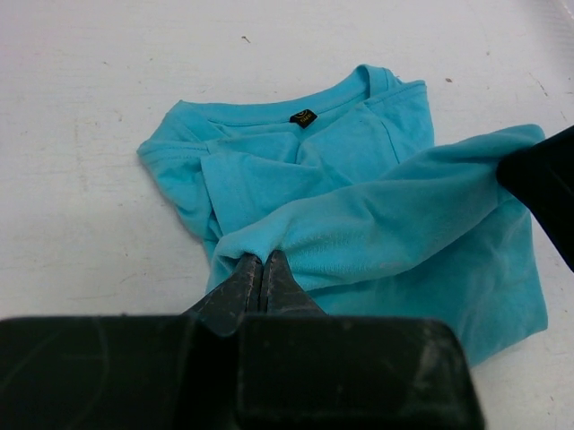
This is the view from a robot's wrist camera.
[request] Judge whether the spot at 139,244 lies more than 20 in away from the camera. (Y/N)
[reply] N
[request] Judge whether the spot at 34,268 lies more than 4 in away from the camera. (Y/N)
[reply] Y
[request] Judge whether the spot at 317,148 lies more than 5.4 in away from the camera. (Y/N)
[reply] Y
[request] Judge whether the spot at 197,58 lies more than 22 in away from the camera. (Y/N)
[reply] N
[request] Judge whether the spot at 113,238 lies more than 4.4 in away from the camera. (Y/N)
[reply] Y
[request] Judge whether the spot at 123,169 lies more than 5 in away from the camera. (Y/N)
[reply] Y
